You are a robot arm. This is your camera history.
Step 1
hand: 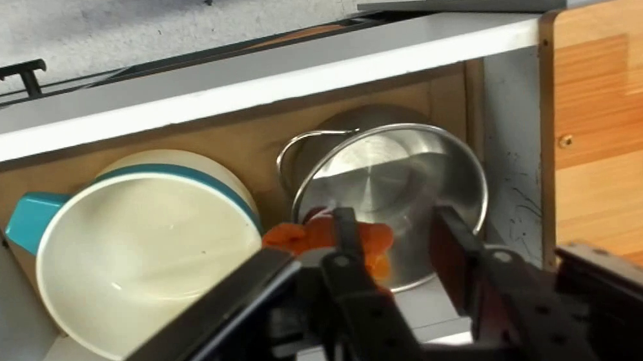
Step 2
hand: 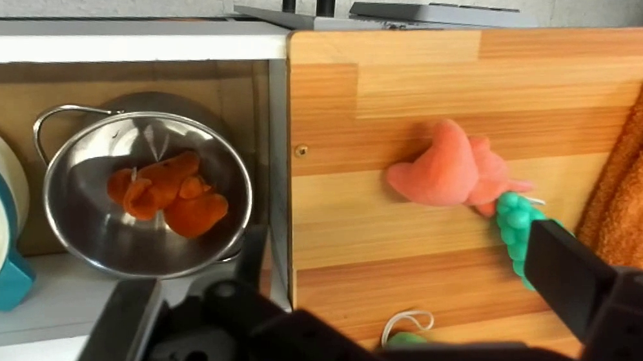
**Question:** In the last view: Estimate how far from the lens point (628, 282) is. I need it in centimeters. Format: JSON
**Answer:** {"result_cm": 11.7}

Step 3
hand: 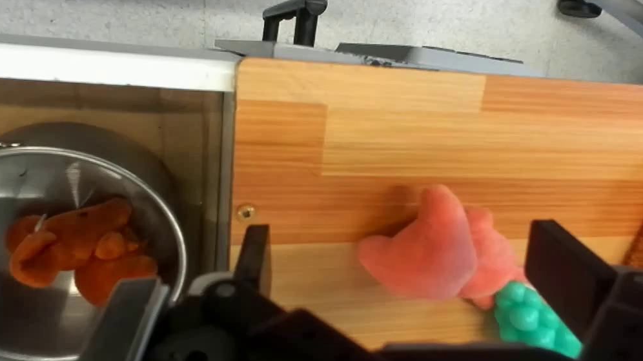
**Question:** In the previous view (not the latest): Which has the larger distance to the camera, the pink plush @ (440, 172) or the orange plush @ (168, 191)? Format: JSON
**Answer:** {"result": "orange plush"}

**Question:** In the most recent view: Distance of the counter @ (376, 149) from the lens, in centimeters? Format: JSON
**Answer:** {"result_cm": 20.0}

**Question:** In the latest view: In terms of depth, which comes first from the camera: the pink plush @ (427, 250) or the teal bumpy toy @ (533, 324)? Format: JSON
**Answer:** {"result": "pink plush"}

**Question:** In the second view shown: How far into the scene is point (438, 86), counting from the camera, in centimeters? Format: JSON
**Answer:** {"result_cm": 26.3}

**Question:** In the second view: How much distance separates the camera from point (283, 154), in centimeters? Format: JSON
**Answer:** {"result_cm": 27.9}

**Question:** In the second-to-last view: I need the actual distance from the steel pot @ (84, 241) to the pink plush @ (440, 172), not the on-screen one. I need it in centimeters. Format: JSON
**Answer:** {"result_cm": 21.9}

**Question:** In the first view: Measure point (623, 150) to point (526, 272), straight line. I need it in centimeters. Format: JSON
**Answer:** {"result_cm": 16.1}

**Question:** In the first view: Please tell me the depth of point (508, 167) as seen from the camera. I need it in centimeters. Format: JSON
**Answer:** {"result_cm": 28.9}

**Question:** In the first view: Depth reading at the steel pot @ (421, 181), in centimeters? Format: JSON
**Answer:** {"result_cm": 29.9}

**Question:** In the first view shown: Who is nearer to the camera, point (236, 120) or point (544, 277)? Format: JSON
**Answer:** {"result": "point (544, 277)"}

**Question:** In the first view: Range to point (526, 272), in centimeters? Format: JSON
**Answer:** {"result_cm": 11.8}

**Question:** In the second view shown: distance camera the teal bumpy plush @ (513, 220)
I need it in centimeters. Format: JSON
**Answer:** {"result_cm": 27.6}

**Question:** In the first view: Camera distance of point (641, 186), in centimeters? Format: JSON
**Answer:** {"result_cm": 24.4}

